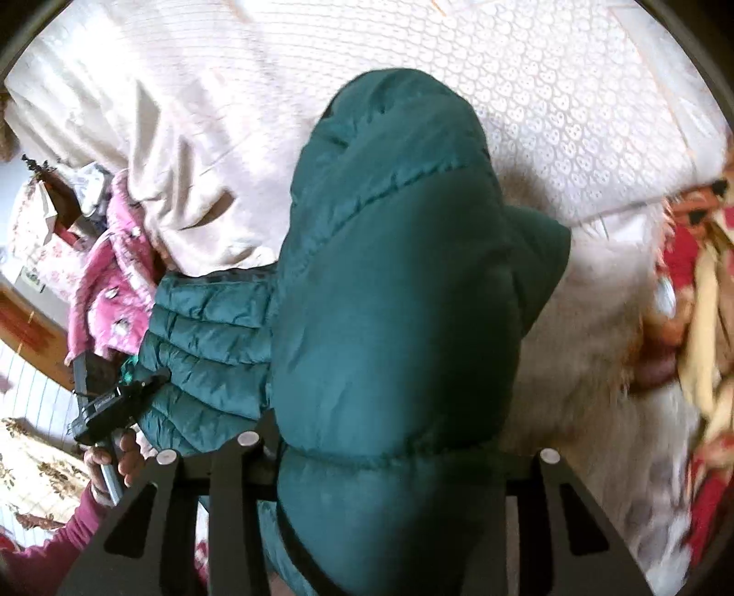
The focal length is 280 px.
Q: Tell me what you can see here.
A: A dark green quilted garment fills the middle of my view over pale bedding, with black gripper jaws at the bottom, a hand holding a black device on the left, and colourful fabrics around the edges.
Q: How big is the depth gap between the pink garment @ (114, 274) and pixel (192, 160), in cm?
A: approx. 20.8 centimetres
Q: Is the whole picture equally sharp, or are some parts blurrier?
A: Some parts are blurrier, such as the patterned cloth along the right edge.
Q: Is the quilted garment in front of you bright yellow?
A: No, it's dark green.
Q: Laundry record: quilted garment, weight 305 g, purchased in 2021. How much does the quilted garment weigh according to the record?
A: The record gives its weight as 305 g.
